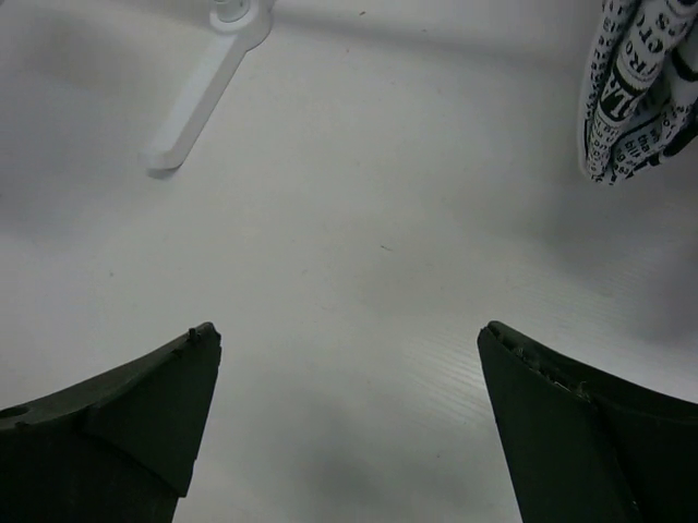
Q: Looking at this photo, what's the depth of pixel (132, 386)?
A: 90 millimeters.
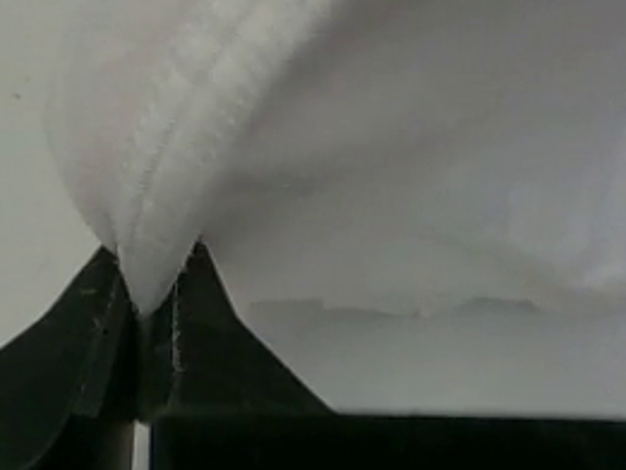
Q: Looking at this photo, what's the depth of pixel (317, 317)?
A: 356 millimeters.
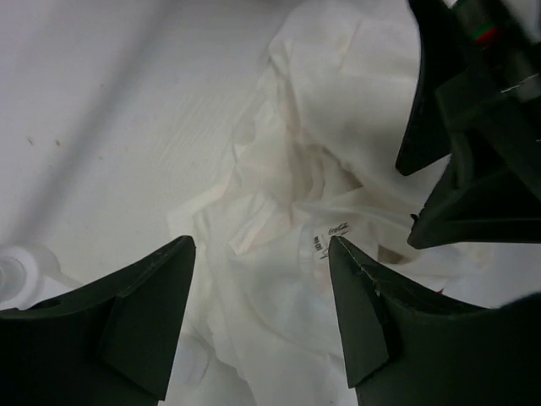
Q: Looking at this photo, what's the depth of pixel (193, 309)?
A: 297 millimeters.
